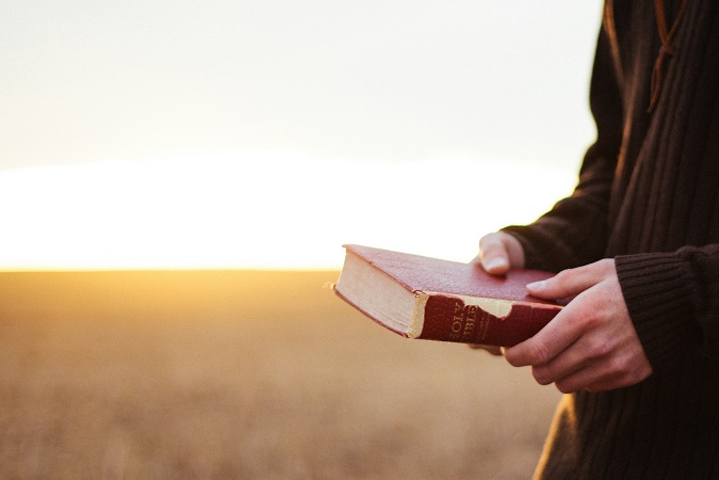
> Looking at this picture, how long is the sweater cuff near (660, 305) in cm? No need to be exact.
9
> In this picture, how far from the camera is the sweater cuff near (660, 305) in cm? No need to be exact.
71
